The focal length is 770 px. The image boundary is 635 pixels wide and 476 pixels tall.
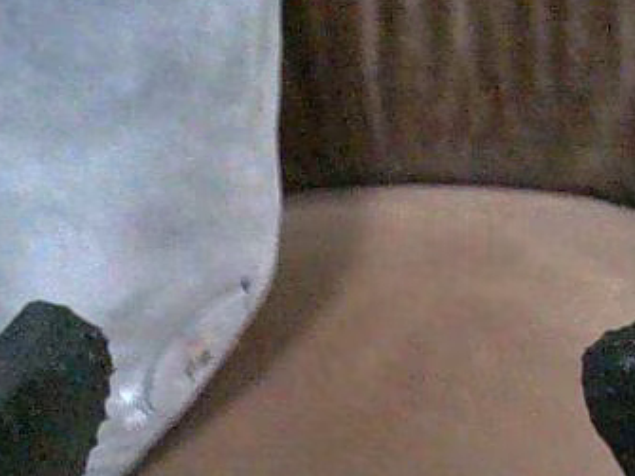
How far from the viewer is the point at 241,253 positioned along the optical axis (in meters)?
0.38

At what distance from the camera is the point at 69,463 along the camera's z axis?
0.288 ft

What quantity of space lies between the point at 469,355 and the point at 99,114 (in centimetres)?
27.4

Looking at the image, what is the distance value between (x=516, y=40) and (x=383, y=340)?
9.30 inches

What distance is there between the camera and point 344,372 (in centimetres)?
45.4

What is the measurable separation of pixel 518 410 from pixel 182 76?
0.860 ft

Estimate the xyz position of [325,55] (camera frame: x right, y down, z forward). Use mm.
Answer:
(5, -127, 561)

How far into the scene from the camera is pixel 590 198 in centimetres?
61.9

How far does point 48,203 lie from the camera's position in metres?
0.29

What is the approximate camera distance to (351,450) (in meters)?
0.41

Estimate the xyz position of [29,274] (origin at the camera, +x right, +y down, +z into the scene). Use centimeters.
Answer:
(-11.4, 1.5, 30.1)

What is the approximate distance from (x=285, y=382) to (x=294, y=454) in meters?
0.05

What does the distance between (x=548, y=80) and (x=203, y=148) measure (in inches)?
12.86

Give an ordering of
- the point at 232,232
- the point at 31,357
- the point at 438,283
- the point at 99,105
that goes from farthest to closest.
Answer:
the point at 438,283 > the point at 232,232 > the point at 99,105 > the point at 31,357

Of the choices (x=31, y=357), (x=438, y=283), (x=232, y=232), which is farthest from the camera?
(x=438, y=283)

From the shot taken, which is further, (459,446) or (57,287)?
(459,446)

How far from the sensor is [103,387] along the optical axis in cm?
10.2

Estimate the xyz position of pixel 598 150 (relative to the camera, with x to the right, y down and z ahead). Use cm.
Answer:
(21.0, -6.4, 59.7)

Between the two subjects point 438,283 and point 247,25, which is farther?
point 438,283

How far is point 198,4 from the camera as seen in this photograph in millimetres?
297

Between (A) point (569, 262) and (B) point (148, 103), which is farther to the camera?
(A) point (569, 262)

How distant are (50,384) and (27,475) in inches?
0.46

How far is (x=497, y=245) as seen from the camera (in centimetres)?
56.2
